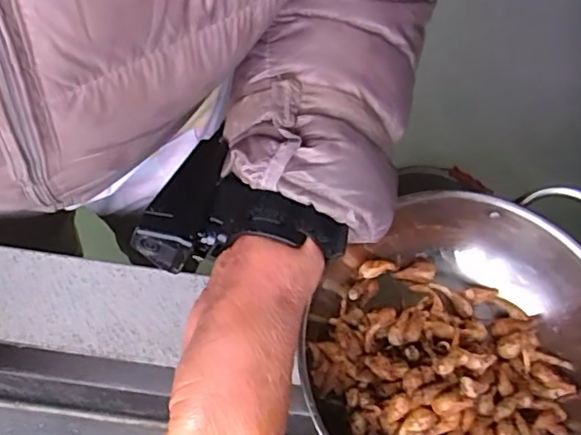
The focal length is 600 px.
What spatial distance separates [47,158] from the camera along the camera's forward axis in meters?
0.23

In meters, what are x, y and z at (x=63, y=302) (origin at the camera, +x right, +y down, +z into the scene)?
(-0.188, 0.070, 0.468)

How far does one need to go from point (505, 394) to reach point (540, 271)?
106 mm

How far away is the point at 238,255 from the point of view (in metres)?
0.28

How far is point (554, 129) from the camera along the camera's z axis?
1.78m

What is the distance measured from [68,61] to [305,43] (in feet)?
0.45

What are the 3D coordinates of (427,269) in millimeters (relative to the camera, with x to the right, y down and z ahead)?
(111, 46, 525)

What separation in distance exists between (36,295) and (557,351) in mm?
433

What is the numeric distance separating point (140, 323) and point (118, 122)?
287 mm

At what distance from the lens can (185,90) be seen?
234 mm

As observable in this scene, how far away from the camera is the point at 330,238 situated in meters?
0.28

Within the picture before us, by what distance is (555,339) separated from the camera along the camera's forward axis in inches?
20.77

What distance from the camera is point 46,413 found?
63.0cm

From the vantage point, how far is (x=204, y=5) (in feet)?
0.68

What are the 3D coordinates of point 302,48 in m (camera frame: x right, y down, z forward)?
(0.003, -0.080, 0.295)

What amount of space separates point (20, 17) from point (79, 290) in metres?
0.34

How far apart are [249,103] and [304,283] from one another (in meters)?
0.10

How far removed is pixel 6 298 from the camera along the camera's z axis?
0.46 m
